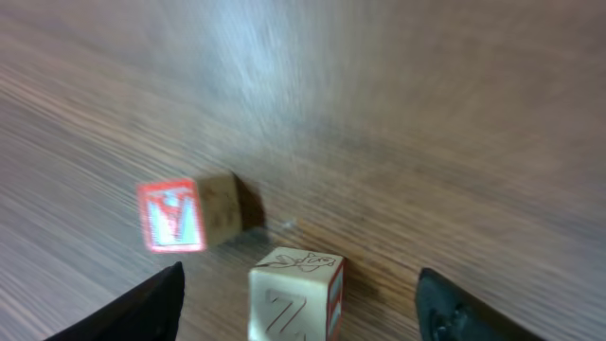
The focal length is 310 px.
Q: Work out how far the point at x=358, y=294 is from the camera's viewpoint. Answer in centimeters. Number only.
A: 13.3
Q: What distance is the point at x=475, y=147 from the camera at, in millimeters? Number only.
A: 115
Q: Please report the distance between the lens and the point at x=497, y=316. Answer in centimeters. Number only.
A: 6.4
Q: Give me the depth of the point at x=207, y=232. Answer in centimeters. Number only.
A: 12.3
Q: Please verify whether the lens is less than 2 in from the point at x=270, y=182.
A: Nope
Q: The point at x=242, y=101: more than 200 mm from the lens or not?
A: Nope
